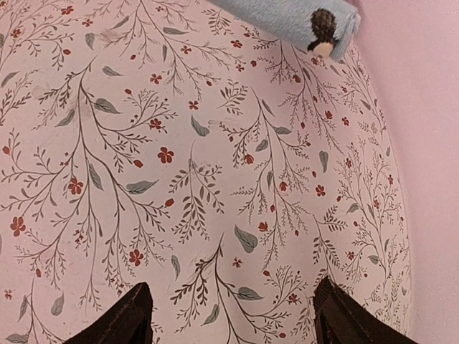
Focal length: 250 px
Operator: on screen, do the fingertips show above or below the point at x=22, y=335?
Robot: above
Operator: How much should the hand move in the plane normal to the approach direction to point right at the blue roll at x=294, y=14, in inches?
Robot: 1.8 inches to the right, then 5.0 inches up
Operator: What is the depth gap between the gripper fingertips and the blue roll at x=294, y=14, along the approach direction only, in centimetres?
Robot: 12.1 centimetres
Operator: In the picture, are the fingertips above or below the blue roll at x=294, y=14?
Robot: below
